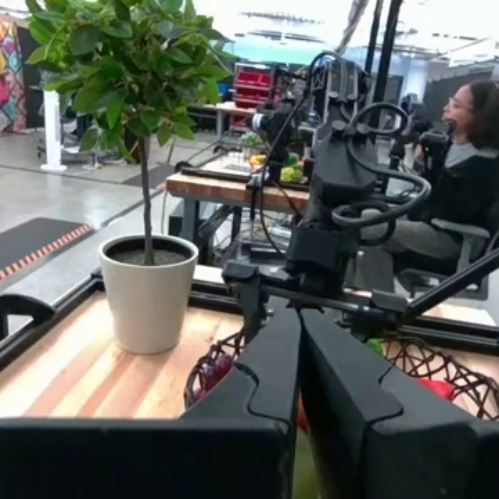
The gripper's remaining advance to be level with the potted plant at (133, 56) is 39.7 centimeters.
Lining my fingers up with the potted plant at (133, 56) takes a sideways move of 14.5 centimeters to the left.
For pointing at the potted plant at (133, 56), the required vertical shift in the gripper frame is up.
